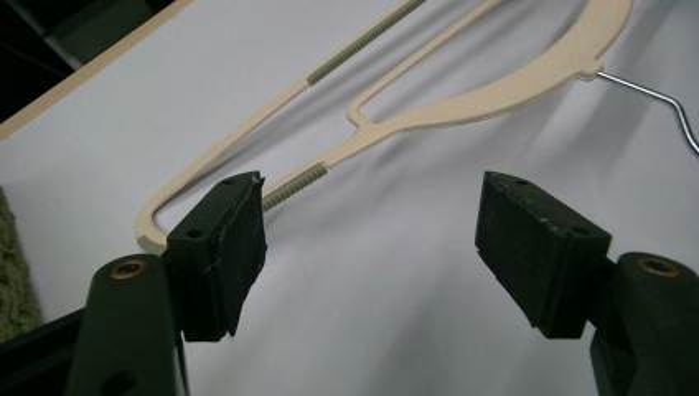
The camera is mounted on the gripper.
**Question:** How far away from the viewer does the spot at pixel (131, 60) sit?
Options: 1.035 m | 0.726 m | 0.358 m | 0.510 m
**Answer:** 0.358 m

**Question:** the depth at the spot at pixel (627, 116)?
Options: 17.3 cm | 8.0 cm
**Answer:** 17.3 cm

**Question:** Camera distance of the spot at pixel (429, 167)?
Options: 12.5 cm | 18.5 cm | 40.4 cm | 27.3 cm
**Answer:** 18.5 cm

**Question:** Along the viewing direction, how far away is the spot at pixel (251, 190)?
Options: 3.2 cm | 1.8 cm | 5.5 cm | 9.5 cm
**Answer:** 9.5 cm

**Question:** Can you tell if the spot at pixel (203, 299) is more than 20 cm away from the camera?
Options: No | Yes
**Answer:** No

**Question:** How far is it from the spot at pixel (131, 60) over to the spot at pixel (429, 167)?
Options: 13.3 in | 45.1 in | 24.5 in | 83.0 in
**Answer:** 13.3 in

